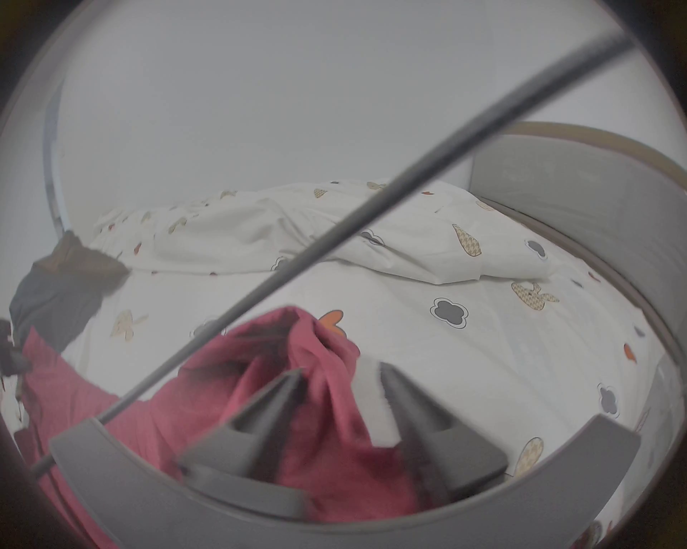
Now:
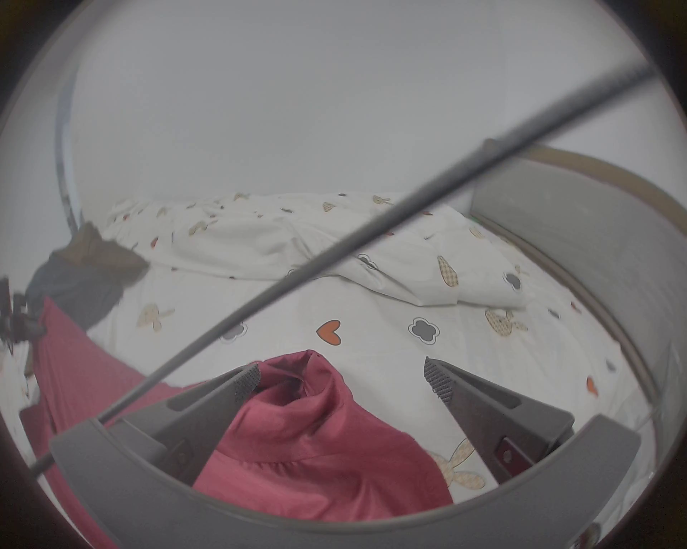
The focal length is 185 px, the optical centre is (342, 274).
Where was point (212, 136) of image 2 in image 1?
[194, 135]
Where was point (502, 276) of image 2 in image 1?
[524, 243]
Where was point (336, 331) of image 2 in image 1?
[339, 324]
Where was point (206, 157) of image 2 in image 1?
[189, 157]
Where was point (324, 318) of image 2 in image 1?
[323, 309]
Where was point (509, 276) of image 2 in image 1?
[531, 243]
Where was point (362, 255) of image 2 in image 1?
[364, 231]
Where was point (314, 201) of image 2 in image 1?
[304, 189]
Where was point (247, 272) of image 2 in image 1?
[230, 265]
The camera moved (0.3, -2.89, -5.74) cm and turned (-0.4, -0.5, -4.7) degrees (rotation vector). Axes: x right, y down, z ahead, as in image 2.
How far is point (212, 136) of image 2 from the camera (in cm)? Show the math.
In image 1: (194, 135)
Lens distortion: too large to triangulate
Depth ≈ 59.0 cm
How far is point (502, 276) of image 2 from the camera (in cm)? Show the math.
In image 1: (524, 243)
Lens distortion: too large to triangulate
Depth ≈ 26.9 cm
